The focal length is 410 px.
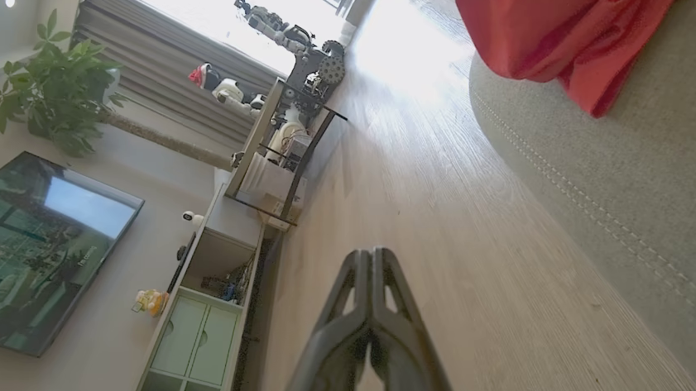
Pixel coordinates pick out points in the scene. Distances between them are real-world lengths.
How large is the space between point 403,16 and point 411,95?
2.873ft

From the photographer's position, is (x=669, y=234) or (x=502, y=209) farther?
(x=502, y=209)

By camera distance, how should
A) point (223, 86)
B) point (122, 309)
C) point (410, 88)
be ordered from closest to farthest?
1. point (410, 88)
2. point (122, 309)
3. point (223, 86)

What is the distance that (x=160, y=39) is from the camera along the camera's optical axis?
356.6 centimetres

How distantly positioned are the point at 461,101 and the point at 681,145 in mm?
1000

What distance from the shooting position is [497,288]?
73.0 centimetres

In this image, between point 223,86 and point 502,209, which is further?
point 223,86

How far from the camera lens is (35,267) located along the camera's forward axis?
79.84 inches

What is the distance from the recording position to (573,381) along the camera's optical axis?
0.528 metres

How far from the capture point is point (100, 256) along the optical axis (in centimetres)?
223.3

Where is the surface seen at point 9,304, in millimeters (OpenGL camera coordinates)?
(-1479, -479, -1847)

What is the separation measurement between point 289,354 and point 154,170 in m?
1.930

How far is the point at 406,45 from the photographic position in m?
1.953

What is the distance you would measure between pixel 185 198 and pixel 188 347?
4.479ft

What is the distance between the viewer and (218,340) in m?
1.893

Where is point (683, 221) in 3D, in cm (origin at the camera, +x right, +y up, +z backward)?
(18.3, -1.4, -21.6)

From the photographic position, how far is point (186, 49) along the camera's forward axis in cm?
360.7
